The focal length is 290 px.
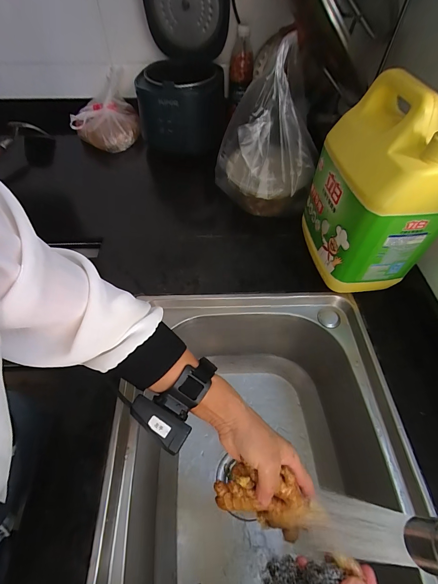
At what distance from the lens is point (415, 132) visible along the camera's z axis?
0.34 metres

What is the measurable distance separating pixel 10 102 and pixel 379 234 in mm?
899

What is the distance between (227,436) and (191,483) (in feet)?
0.83

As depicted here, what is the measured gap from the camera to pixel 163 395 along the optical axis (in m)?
0.33

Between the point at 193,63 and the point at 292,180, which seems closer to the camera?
the point at 292,180

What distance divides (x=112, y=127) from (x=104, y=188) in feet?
0.54

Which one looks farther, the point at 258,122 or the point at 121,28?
the point at 121,28

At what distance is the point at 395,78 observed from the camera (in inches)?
14.46

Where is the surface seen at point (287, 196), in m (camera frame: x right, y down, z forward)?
(0.138, -0.192, 0.586)

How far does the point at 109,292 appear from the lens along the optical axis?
0.31m

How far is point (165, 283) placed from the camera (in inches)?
20.57

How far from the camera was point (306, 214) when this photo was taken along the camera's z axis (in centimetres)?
54.0

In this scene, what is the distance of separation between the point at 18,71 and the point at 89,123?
186 mm

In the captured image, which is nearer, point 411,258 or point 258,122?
point 411,258

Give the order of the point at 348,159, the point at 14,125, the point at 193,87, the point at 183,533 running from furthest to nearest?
the point at 14,125 > the point at 193,87 > the point at 183,533 > the point at 348,159

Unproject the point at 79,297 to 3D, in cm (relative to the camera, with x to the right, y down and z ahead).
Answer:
(-13.2, 0.5, 27.7)

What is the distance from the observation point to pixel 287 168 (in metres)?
0.55

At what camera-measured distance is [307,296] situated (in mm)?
507

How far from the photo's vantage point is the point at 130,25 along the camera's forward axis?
75.8 centimetres

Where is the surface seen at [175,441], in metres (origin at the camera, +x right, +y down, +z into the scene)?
(-0.046, 0.159, 0.311)

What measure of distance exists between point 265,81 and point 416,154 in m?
0.28

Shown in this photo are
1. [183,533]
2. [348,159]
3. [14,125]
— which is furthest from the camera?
[14,125]

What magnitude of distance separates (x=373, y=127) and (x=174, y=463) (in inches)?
24.07
